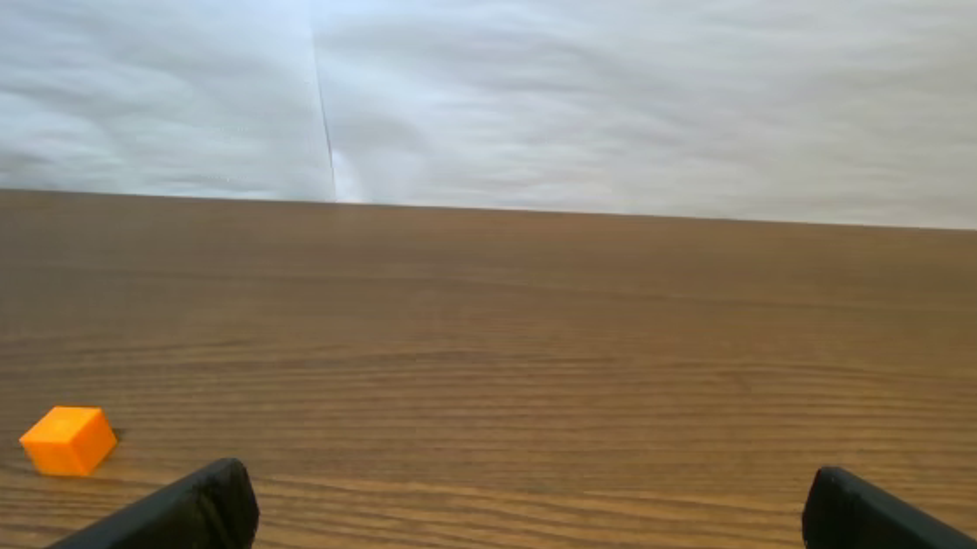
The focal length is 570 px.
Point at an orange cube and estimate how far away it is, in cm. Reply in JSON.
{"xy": [67, 439], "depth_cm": 29.8}
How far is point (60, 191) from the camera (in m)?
0.64
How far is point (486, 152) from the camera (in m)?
0.60
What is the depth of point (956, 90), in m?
0.54
